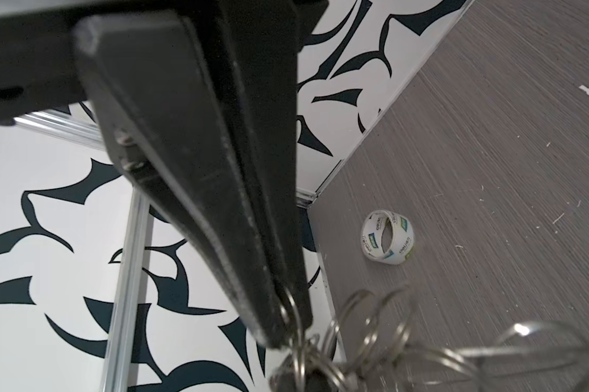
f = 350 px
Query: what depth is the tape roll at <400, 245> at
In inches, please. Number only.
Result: 23.4
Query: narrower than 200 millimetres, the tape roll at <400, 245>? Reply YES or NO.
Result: YES
